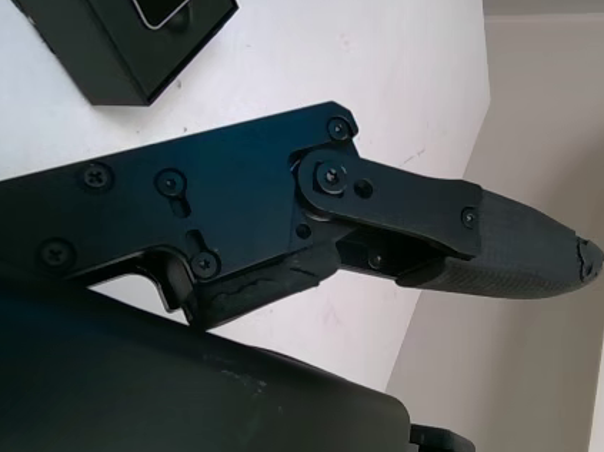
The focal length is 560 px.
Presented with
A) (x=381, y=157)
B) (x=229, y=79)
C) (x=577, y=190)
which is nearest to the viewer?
(x=229, y=79)

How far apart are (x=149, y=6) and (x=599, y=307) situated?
743mm

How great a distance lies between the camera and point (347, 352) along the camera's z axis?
0.609 metres

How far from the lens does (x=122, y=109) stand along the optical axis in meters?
0.313

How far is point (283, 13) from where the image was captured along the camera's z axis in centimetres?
42.4

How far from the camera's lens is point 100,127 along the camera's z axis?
302mm

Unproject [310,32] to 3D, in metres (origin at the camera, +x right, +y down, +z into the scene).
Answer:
(0.008, -0.154, 0.458)

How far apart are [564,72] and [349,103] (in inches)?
30.06

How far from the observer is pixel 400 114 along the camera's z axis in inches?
25.30

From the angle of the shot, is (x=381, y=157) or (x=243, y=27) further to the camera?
(x=381, y=157)

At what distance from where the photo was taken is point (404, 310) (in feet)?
2.494

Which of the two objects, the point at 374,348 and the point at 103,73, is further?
the point at 374,348

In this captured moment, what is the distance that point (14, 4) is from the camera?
257 mm

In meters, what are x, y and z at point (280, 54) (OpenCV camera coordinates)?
(-0.015, -0.126, 0.427)

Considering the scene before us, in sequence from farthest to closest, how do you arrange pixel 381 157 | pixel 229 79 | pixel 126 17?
pixel 381 157
pixel 229 79
pixel 126 17

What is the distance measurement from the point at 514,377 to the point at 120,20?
67.9 cm

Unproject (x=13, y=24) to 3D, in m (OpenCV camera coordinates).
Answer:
(-0.121, -0.085, 0.258)

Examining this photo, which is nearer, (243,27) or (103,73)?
(103,73)

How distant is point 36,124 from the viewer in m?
0.273

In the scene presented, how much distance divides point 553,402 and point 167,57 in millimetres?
664

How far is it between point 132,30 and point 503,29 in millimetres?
1148

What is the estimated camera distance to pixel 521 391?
72.5cm

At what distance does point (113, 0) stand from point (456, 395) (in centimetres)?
66.2
